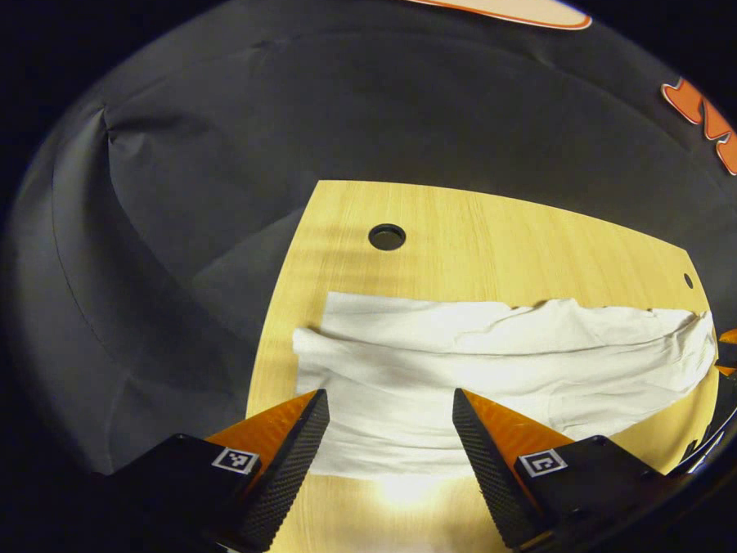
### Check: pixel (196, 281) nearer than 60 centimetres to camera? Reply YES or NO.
YES.

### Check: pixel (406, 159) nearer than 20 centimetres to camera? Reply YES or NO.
NO.

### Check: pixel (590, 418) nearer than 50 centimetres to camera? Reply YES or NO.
YES.

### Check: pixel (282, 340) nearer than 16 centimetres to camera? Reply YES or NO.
NO.

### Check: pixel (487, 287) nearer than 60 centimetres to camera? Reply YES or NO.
YES.

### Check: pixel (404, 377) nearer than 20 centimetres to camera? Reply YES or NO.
NO.

